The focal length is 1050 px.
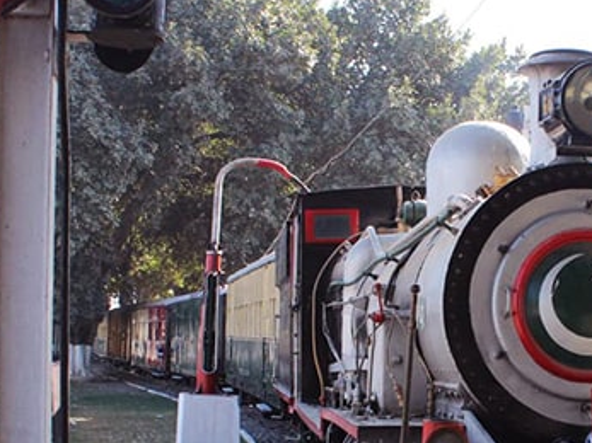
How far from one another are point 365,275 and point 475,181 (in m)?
1.18

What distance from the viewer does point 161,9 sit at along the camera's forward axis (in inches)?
111

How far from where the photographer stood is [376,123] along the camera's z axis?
2725cm

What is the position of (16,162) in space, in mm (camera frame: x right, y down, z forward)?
(-680, -142, 2653)

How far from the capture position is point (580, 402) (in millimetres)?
5028

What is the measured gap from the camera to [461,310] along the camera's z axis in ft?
16.7

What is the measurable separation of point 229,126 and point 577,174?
21.9 metres

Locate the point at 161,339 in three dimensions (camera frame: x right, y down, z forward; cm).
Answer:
(-400, 355, 3180)

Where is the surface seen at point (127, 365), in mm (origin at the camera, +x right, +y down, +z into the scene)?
(-6594, 5675, 41877)

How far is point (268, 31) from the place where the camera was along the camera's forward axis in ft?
88.9

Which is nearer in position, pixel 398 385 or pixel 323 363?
pixel 398 385

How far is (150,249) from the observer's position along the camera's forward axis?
35079mm

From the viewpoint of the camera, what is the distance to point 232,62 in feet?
85.8

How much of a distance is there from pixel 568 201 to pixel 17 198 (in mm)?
3205

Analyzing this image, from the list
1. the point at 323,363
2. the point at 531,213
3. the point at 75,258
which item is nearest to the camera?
the point at 531,213

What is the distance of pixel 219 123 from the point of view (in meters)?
26.1

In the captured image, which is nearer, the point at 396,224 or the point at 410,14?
the point at 396,224

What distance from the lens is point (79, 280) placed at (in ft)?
92.9

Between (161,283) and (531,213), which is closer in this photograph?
(531,213)

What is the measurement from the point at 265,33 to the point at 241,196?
4.35m

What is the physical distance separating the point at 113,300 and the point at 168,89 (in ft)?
76.3

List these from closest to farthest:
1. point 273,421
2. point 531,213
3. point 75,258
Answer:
point 531,213, point 273,421, point 75,258

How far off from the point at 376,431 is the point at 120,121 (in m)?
20.3
